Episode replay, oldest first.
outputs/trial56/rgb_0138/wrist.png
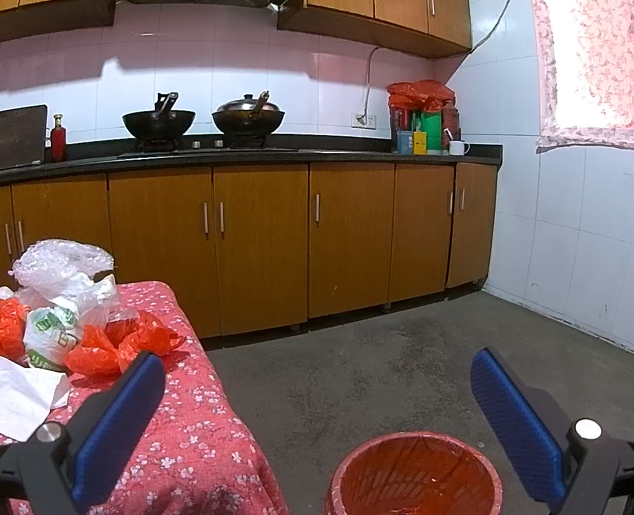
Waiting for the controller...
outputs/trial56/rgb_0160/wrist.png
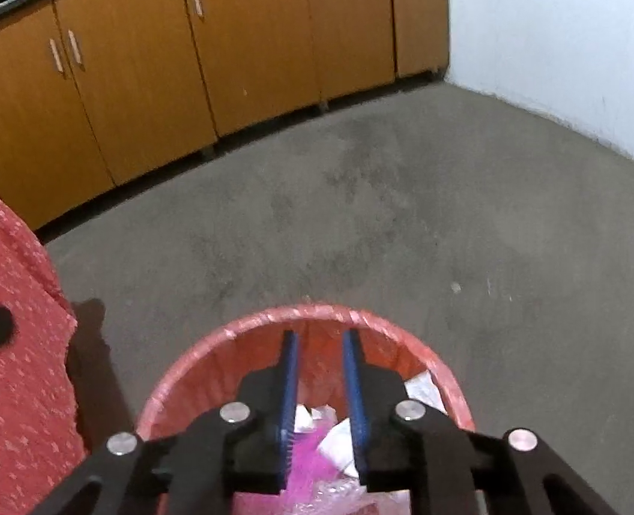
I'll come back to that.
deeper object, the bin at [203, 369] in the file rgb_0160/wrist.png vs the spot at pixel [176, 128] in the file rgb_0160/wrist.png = spot at pixel [176, 128] in the file rgb_0160/wrist.png
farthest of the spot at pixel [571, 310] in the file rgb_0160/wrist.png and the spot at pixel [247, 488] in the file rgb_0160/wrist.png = spot at pixel [571, 310] in the file rgb_0160/wrist.png
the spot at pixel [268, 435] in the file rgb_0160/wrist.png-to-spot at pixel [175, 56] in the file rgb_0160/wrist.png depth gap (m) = 0.86
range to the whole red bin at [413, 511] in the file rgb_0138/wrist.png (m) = 0.63
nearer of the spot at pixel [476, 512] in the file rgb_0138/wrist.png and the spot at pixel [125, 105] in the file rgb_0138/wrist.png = spot at pixel [476, 512] in the file rgb_0138/wrist.png
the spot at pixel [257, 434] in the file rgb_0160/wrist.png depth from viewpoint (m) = 0.08
